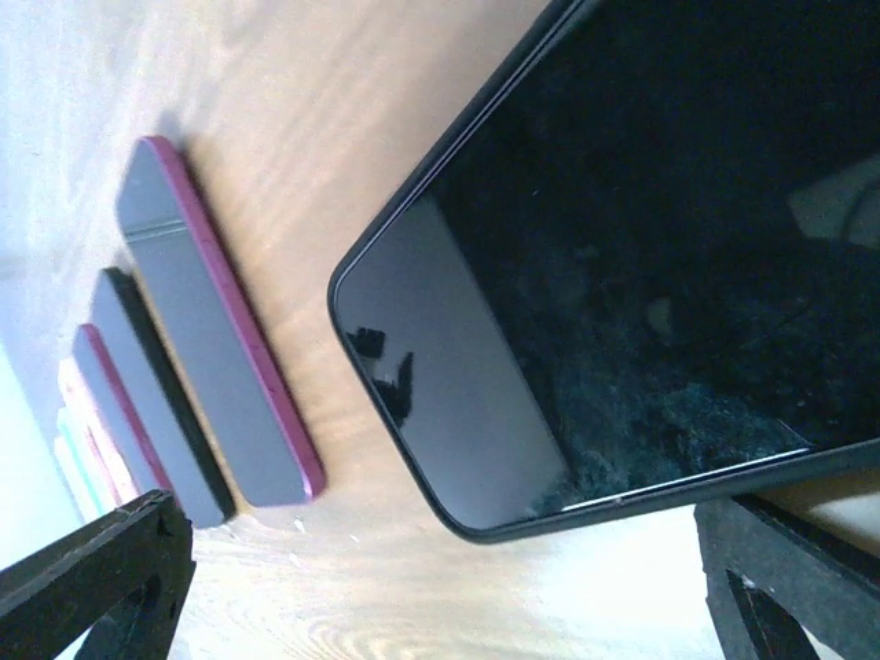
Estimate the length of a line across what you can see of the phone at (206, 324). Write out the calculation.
Physical size ≈ 14.3 cm
Opposite edges: (131, 160), (289, 503)
Size in the image = sqrt((289 - 131)^2 + (503 - 160)^2) = 378 px
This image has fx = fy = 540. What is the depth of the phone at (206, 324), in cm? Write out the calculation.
Distance = focal length * physical size / size in the image = 540 * 14.3 / 378 = 20.4 cm
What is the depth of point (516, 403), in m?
0.103
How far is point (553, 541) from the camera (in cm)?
12.4
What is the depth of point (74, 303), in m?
0.385
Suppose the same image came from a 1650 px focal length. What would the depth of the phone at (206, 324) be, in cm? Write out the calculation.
Distance = focal length * physical size / size in the image = 1650 * 14.3 / 378 = 62.4 cm
